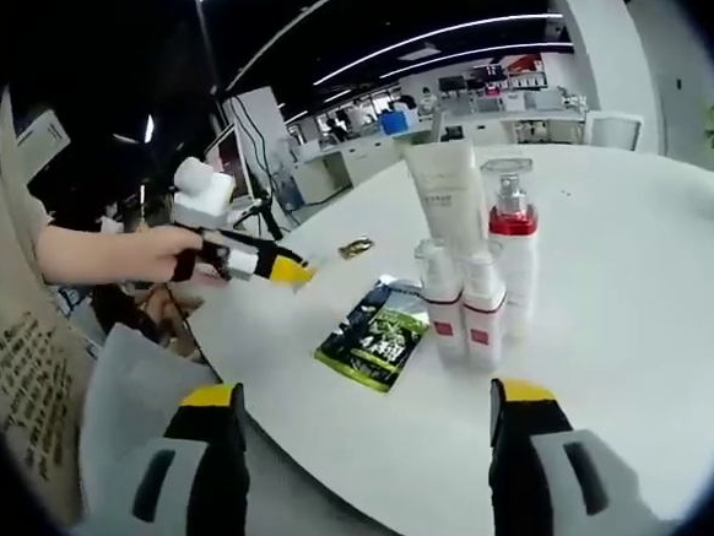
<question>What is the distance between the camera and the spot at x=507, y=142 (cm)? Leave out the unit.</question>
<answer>188</answer>
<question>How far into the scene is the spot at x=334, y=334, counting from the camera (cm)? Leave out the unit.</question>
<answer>32</answer>
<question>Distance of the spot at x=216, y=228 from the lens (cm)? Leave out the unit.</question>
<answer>26</answer>
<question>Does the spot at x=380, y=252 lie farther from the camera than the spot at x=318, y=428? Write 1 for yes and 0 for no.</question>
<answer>1</answer>
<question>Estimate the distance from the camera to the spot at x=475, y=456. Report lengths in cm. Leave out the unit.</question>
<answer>14</answer>
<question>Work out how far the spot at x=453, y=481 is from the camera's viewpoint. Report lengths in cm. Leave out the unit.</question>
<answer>13</answer>
